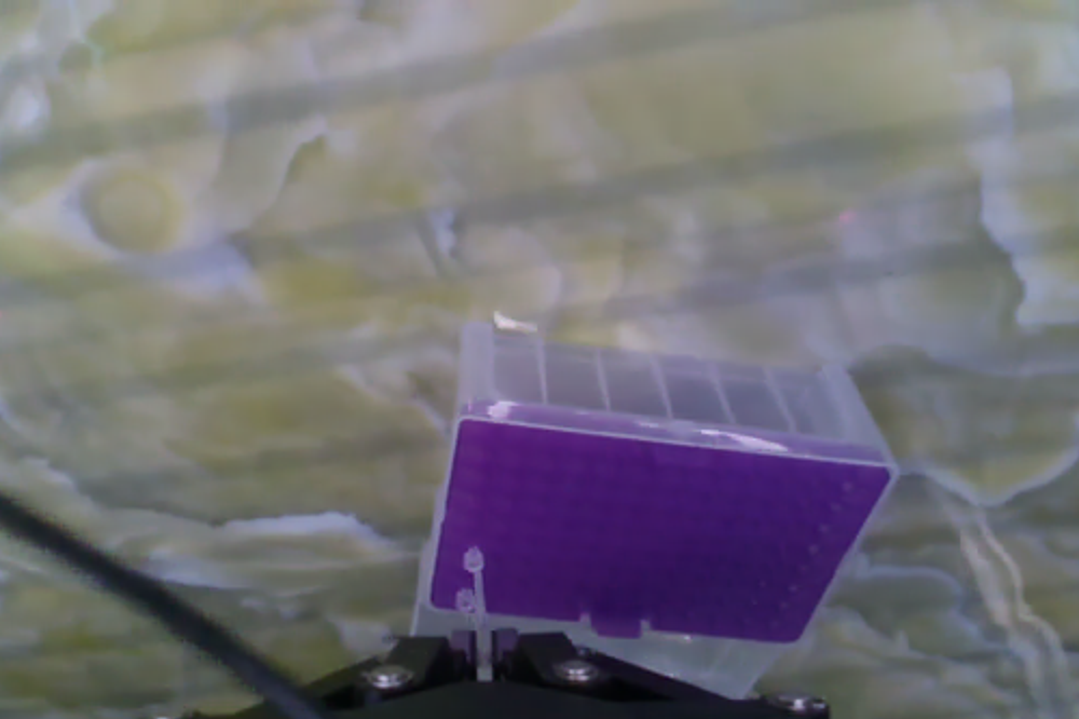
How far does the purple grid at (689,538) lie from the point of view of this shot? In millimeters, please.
~285 millimeters

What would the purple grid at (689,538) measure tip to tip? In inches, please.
~4.6 inches

